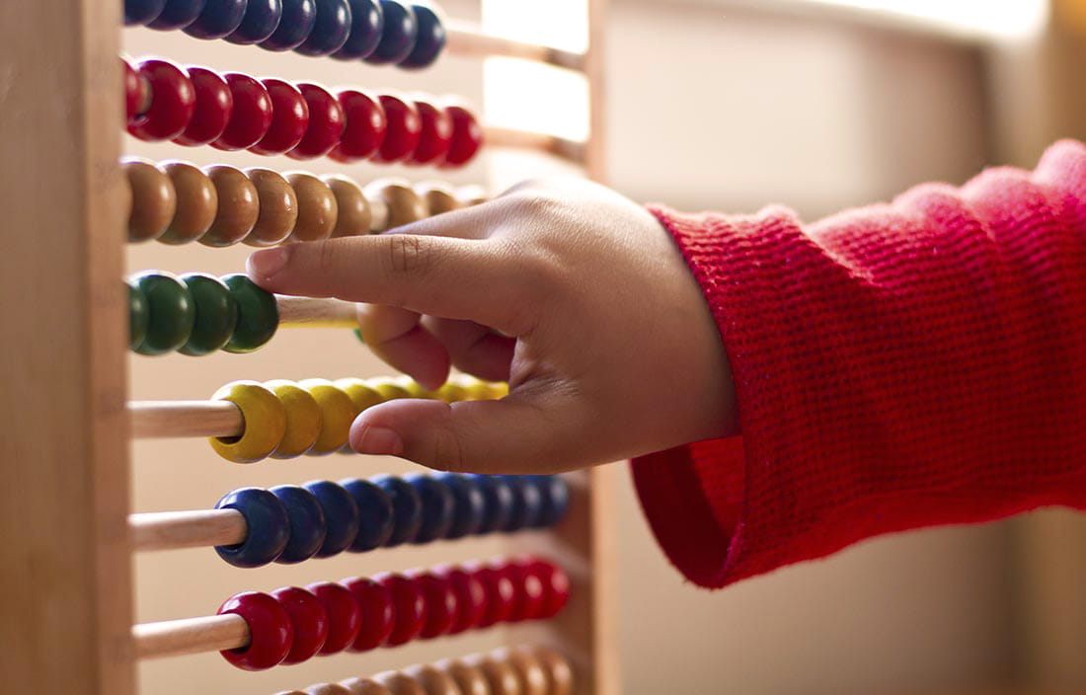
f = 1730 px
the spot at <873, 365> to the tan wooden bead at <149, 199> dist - 193 mm
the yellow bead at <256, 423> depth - 455 mm
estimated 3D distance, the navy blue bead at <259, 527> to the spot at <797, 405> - 143 mm
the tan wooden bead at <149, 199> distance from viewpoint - 420 mm
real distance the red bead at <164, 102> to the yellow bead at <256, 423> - 86 mm
